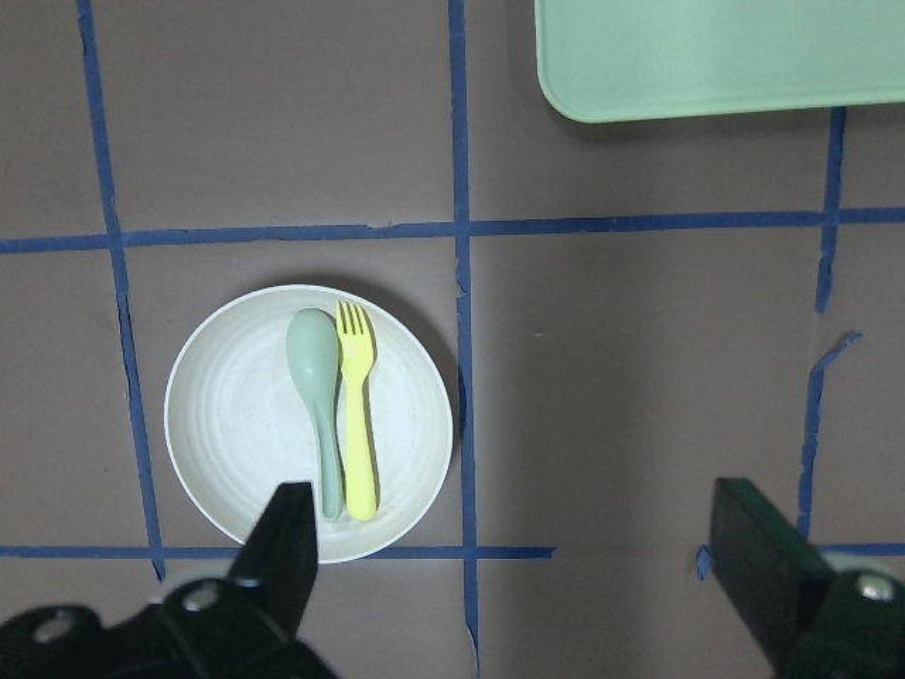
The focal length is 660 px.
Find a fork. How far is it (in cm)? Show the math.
Pixel: (354, 328)
Opposite edges: (353, 304), (364, 520)
Size in pixels = sqrt((364 - 353)**2 + (520 - 304)**2) = 216 px
Actual size ~ 15.5 cm
Depth = focal length * actual size / size in pixels = 660 * 15.5 / 216 = 47.4 cm
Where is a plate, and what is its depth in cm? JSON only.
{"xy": [236, 423], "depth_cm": 47.5}
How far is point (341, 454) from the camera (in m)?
0.47
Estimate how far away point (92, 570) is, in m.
0.51
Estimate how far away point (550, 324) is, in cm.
45.2
